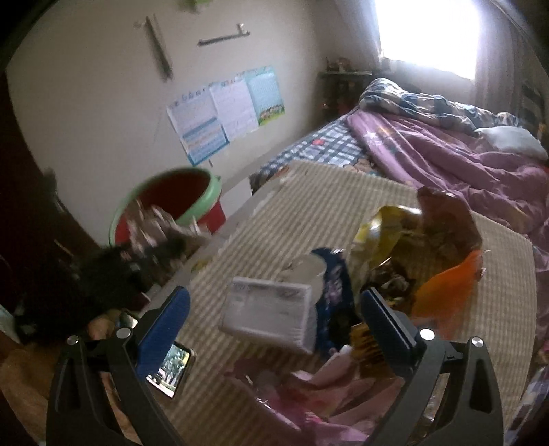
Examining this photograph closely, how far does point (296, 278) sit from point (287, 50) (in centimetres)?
247.8

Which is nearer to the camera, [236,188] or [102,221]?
[102,221]

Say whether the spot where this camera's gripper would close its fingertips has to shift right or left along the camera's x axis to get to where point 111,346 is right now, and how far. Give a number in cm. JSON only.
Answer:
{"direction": "left", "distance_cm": 6.1}

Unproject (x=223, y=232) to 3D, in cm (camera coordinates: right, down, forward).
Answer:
(-8.4, 0.2, 33.5)

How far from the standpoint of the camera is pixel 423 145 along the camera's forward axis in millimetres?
861

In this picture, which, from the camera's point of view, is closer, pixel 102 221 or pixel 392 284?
pixel 392 284

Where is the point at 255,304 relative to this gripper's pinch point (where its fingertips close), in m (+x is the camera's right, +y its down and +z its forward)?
(-0.013, 0.008, -0.008)

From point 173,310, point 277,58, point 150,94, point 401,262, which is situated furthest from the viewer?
point 277,58

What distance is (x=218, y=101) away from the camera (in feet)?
4.831

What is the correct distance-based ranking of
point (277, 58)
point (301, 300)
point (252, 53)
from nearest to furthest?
point (301, 300) → point (252, 53) → point (277, 58)

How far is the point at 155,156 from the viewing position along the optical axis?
4.295 feet

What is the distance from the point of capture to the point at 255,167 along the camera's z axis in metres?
2.078

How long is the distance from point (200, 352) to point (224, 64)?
193.0cm

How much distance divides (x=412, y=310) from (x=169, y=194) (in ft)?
1.644

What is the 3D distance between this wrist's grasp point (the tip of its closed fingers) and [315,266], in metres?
0.055

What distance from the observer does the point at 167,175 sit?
1.396 ft

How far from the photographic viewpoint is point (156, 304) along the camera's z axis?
26.7 cm

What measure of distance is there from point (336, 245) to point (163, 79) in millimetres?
1620

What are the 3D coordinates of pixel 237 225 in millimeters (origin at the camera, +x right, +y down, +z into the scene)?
(-62, -9, 338)

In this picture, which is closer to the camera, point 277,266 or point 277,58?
point 277,266

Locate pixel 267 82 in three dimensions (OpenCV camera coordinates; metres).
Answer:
(-0.082, -1.466, 1.702)

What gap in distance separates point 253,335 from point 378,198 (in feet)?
0.960

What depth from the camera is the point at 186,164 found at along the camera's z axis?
60.32 inches

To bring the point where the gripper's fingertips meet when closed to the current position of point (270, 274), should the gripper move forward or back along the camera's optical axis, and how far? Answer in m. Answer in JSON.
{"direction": "forward", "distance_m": 0.135}

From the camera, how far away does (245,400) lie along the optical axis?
16.3 cm

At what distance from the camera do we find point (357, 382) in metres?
0.129

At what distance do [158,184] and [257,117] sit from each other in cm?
172.8
